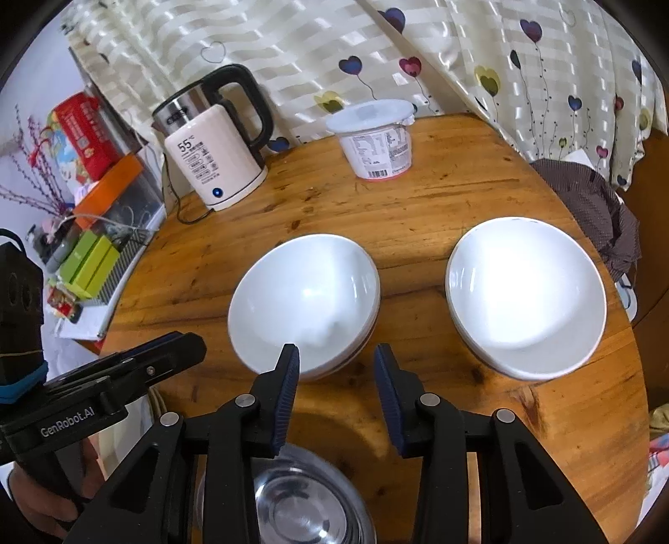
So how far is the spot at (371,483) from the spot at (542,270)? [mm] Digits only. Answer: 188
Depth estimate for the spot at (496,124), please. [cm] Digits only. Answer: 34.5
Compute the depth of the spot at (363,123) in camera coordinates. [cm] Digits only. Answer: 25.1
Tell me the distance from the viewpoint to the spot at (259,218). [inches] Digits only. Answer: 14.3
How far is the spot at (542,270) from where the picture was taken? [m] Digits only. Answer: 0.137
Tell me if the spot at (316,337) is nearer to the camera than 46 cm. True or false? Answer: True.
